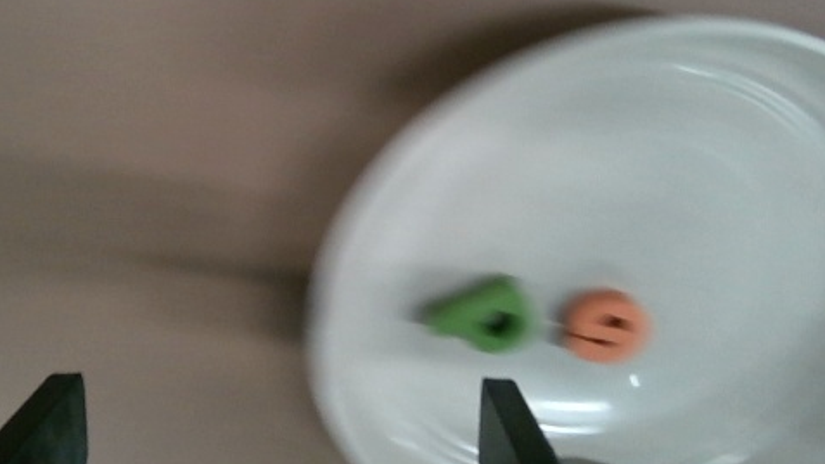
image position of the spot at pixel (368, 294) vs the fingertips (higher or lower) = higher
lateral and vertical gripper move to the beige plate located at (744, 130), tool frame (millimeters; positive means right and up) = [133, 61]
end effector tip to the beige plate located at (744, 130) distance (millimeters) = 151
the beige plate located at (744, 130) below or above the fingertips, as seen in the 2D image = above
